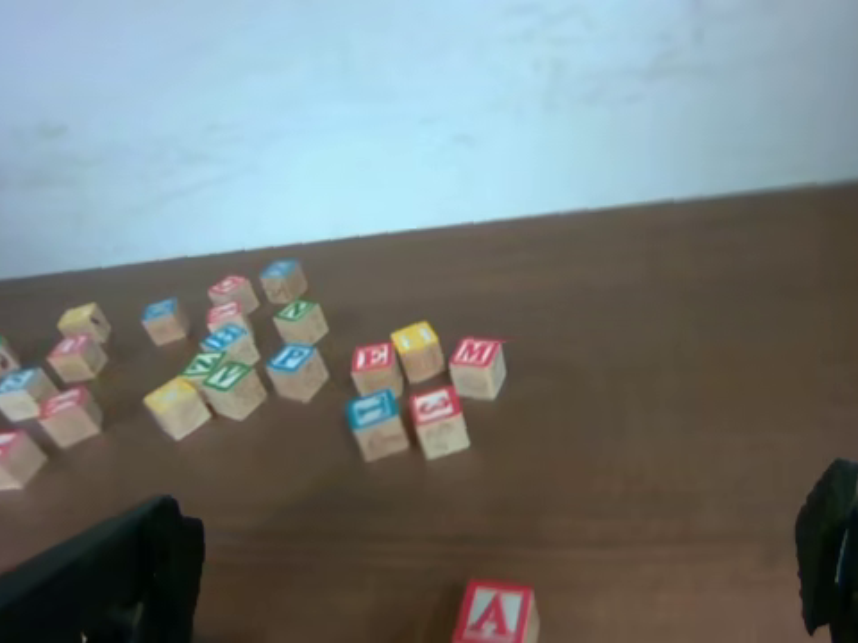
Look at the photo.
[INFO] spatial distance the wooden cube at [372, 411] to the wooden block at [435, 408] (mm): 42
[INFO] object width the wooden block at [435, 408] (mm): 29
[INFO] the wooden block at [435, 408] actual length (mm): 41
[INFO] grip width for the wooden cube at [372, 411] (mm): 30
